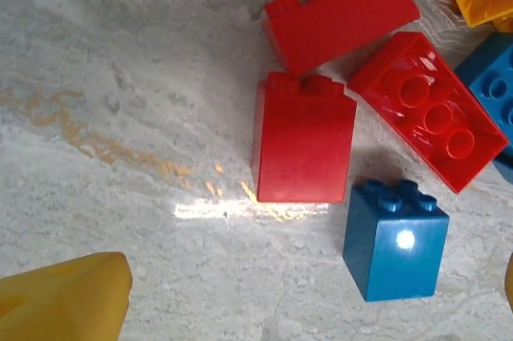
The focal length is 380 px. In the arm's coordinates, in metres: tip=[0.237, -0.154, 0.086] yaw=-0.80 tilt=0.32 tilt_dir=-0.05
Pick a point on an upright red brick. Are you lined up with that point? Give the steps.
Upright red brick: at (303, 138)
Where the gripper would land: (288, 203)
Error right in the picture ≈ 0.006 m
Error up in the picture ≈ 0.023 m
Picture right, in the arm's axes = (cos(yaw), sin(yaw)) = (cos(-0.80), sin(-0.80)) = (0.697, -0.717)
Picture up, in the arm's axes = (-sin(yaw), cos(yaw)) = (0.717, 0.697)
Move = error right × picture right + error up × picture up = 0.006 × (0.697, -0.717) + 0.023 × (0.717, 0.697) = (0.021, 0.012) m
Goal = tip + move = (0.237, -0.154) + (0.021, 0.012) = (0.258, -0.142) m
Length of the move = √(0.021² + 0.012²) = 0.024 m
Lined up (within 0.02 m)? 0.024 ≥ 0.02, so no
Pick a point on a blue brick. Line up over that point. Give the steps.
Blue brick: at (396, 238)
Where the gripper would land: (288, 203)
Error right in the picture ≈ 0.043 m
Error up in the picture ≈ -0.019 m
Picture right, in the arm's axes = (cos(yaw), sin(yaw)) = (cos(-0.80), sin(-0.80)) = (0.697, -0.717)
Picture up, in the arm's axes = (-sin(yaw), cos(yaw)) = (0.717, 0.697)
Move = error right × picture right + error up × picture up = 0.043 × (0.697, -0.717) + (-0.019) × (0.717, 0.697) = (0.016, -0.044) m
Goal = tip + move = (0.237, -0.154) + (0.016, -0.044) = (0.253, -0.198) m
Length of the move = √(0.016² + (-0.044)²) = 0.047 m
Lined up before the move (within 0.02 m)? 0.047 ≥ 0.02, so no
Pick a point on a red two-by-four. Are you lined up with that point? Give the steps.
Red two-by-four: at (429, 109)
Where the gripper would land: (288, 203)
Error right in the picture ≈ 0.057 m
Error up in the picture ≈ 0.030 m
Picture right, in the arm's axes = (cos(yaw), sin(yaw)) = (cos(-0.80), sin(-0.80)) = (0.697, -0.717)
Picture up, in the arm's axes = (-sin(yaw), cos(yaw)) = (0.717, 0.697)
Move = error right × picture right + error up × picture up = 0.057 × (0.697, -0.717) + 0.030 × (0.717, 0.697) = (0.061, -0.020) m
Goal = tip + move = (0.237, -0.154) + (0.061, -0.020) = (0.298, -0.174) m
Length of the move = √(0.061² + (-0.020)²) = 0.064 m
Lined up (within 0.02 m)? 0.064 ≥ 0.02, so no
